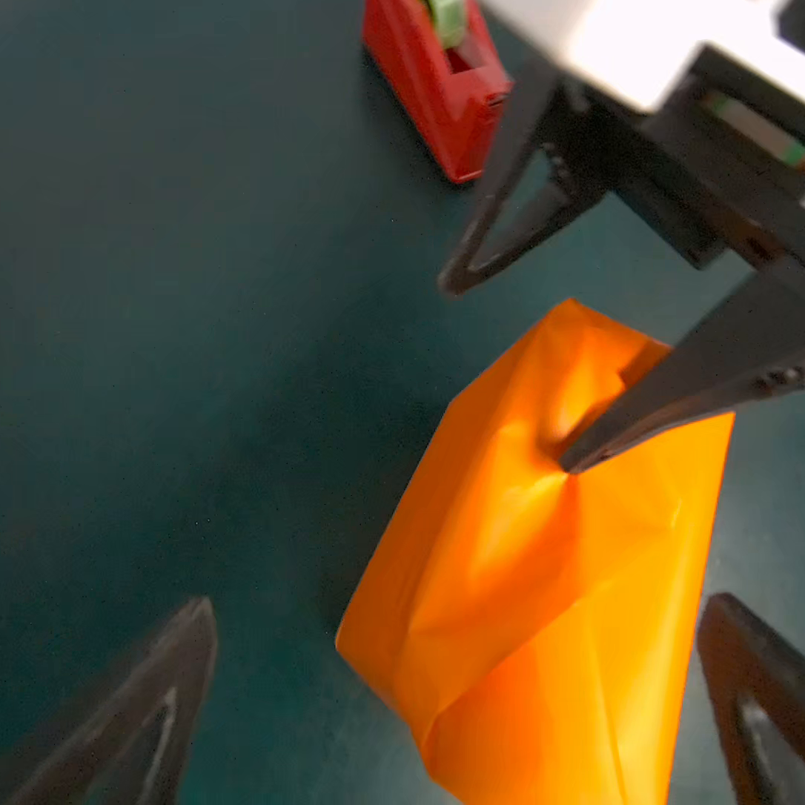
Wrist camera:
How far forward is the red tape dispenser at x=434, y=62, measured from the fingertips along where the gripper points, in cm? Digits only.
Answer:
31.1
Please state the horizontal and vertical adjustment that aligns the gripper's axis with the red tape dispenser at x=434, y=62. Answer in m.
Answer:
0.014 to the left / 0.098 up
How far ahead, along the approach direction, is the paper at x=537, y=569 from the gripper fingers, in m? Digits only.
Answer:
0.035
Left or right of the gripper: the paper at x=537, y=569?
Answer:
right
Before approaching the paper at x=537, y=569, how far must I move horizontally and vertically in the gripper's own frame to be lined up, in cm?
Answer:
2.2 to the right / 2.5 down
